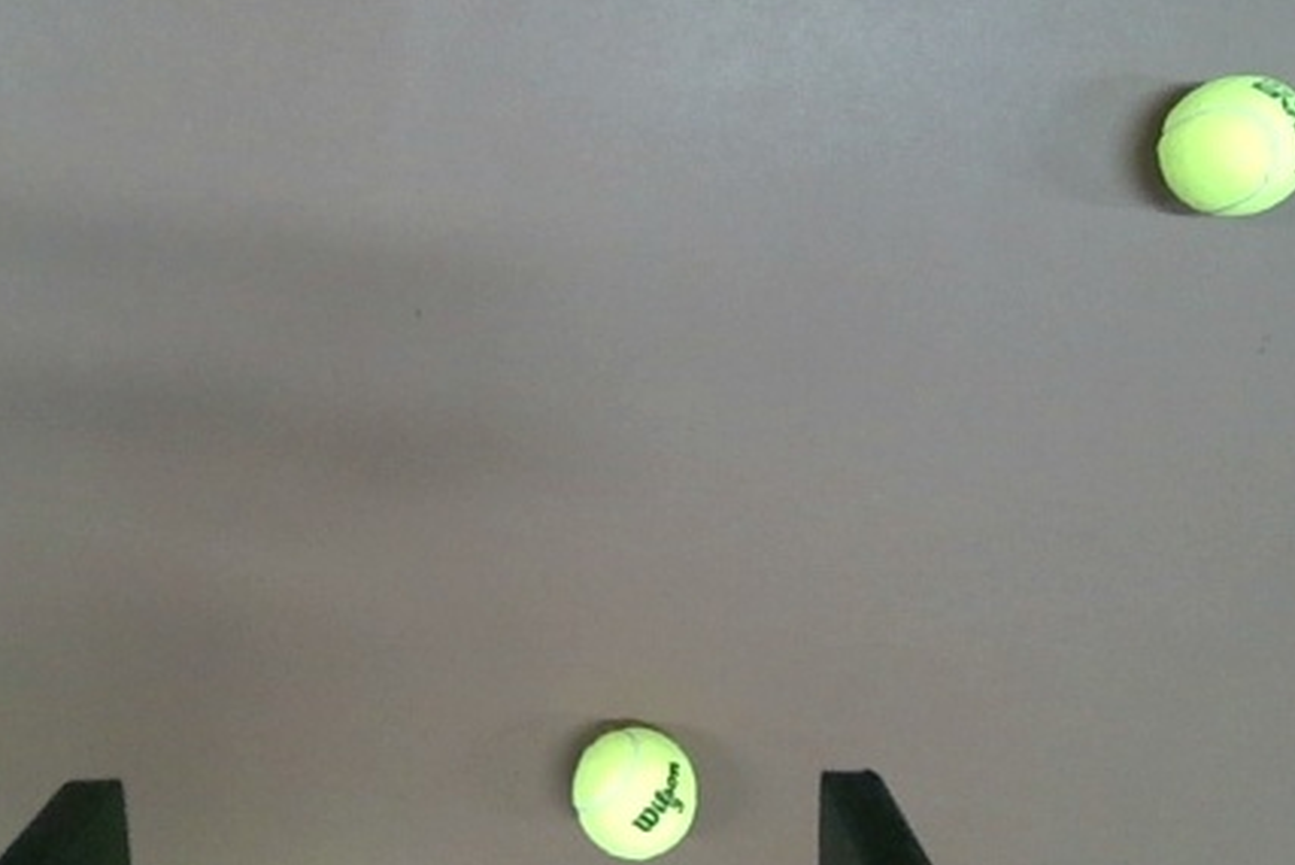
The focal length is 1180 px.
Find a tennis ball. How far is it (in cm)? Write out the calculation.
Position in the image: (1235, 144)
Endpoints: (1238, 77), (1238, 213)
Span in pixels = 213 − 77 = 136 px
True span ≈ 6.4 cm
Distance from the camera = focal length × true span ÷ span in pixels = 1180 × 6.4 ÷ 136 = 55.5 cm
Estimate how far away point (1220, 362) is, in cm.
62.6
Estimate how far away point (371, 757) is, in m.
0.69
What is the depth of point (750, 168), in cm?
61.1
